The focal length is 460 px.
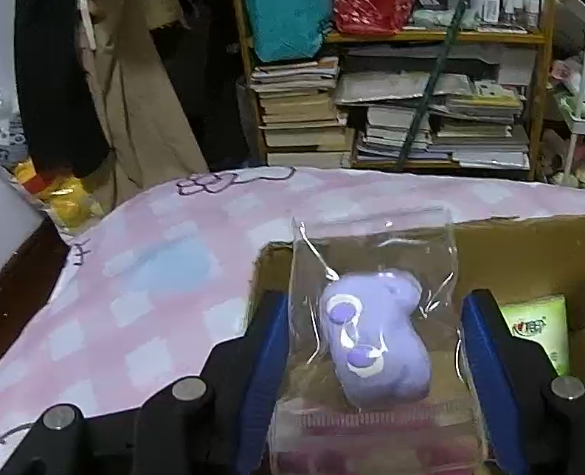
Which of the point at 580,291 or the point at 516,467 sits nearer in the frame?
the point at 516,467

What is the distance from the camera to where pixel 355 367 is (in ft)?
0.377

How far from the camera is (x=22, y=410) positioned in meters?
0.305

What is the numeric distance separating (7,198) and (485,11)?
1250 millimetres

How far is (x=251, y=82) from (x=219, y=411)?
0.980m

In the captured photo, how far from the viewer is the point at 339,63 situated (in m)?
0.988

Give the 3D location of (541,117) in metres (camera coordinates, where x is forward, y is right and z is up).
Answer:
(0.904, 0.566, 0.269)

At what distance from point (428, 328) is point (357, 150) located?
3.283 feet

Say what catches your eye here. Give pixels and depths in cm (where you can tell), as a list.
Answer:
- clear bag [375,346]
- green packet [539,328]
- cardboard box [539,250]: 21.6 cm

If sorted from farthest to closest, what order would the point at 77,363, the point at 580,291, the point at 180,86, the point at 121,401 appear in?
the point at 180,86
the point at 77,363
the point at 121,401
the point at 580,291

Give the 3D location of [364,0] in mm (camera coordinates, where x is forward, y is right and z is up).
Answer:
(847, 135, 491)

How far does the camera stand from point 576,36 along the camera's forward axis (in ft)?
2.742

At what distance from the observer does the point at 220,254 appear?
16.04 inches

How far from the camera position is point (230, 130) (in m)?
1.145

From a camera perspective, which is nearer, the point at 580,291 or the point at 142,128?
the point at 580,291

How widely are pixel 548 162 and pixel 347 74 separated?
539 mm

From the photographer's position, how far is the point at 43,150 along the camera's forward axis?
892mm

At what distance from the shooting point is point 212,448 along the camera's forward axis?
2.84 inches
